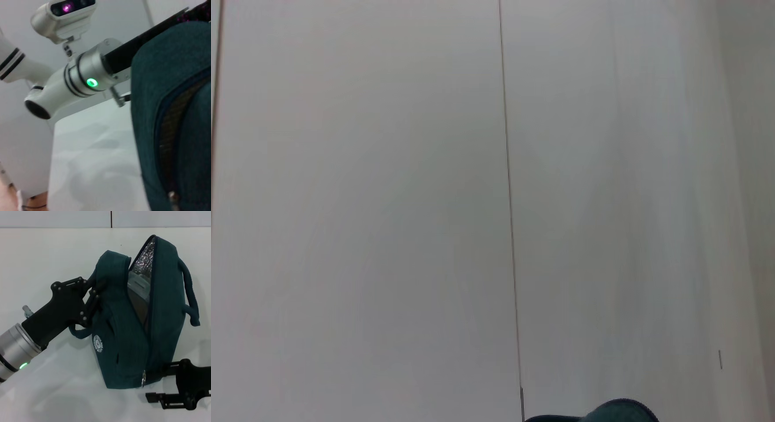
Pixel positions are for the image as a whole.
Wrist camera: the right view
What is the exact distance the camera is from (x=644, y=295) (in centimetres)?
94.1

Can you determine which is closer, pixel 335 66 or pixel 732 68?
pixel 335 66

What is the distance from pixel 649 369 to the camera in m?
0.909

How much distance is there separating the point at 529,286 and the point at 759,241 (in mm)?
1055

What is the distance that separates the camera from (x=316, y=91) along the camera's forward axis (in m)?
0.497

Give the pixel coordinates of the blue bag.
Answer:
[612,411]

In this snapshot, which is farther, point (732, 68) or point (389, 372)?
point (732, 68)

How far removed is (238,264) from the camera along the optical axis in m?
0.418

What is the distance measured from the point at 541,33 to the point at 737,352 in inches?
35.44

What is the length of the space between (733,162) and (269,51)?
134.9 centimetres

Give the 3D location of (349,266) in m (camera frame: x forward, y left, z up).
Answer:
(0.493, 0.126, -0.049)

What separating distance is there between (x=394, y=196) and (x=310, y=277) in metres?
0.125

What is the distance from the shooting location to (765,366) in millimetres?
1439

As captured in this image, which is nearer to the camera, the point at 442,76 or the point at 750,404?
the point at 442,76

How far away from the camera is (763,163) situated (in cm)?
150.5

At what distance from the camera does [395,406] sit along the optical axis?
50.6 centimetres

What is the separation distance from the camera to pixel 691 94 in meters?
1.306

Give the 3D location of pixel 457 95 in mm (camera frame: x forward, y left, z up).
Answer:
(647, 36, 143)
